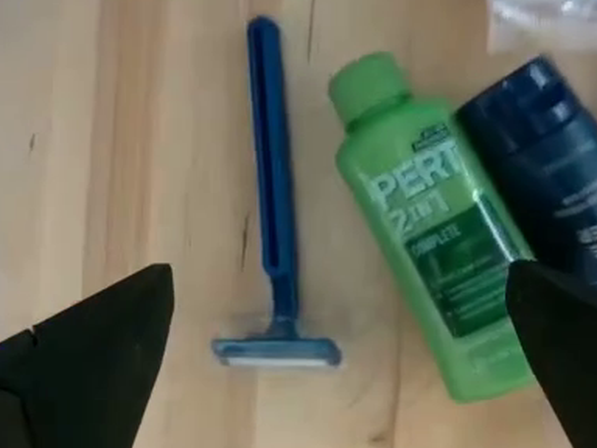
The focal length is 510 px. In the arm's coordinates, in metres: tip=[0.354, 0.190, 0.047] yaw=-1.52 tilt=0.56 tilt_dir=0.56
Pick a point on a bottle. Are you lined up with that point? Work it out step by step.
Bottle: pixel (450, 238)
Spot straight below the gripper: (386, 284)
Gap right in the image: about 0.020 m
Gap up in the image: about 0.013 m
Image right, in the arm's axes = (cos(yaw), sin(yaw)) = (cos(-1.52), sin(-1.52)) = (0.051, -0.999)
Image up, in the arm's axes = (-sin(yaw), cos(yaw)) = (0.999, 0.051)
Move = gap right * image right + gap up * image up = 0.020 * (0.051, -0.999) + 0.013 * (0.999, 0.051) = (0.014, -0.019) m
Goal = tip + move = (0.354, 0.190) + (0.014, -0.019) = (0.368, 0.171) m
Distance to move = sqrt(0.014^2 + (-0.019)^2) = 0.024 m
Lined up (within 0.02 m)? 0.024 >= 0.02, so no
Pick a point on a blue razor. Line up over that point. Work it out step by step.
Blue razor: pixel (272, 349)
Spot straight below the gripper: (386, 284)
Gap right in the image: about -0.031 m
Gap up in the image: about -0.018 m
Image right, in the arm's axes = (cos(yaw), sin(yaw)) = (cos(-1.52), sin(-1.52)) = (0.051, -0.999)
Image up, in the arm's axes = (-sin(yaw), cos(yaw)) = (0.999, 0.051)
Move = gap right * image right + gap up * image up = -0.031 * (0.051, -0.999) + (-0.018) * (0.999, 0.051) = (-0.020, 0.030) m
Goal = tip + move = (0.354, 0.190) + (-0.020, 0.030) = (0.334, 0.220) m
Distance to move = sqrt((-0.020)^2 + 0.030^2) = 0.036 m
Lined up before moving (within 0.02 m)? 0.036 >= 0.02, so no
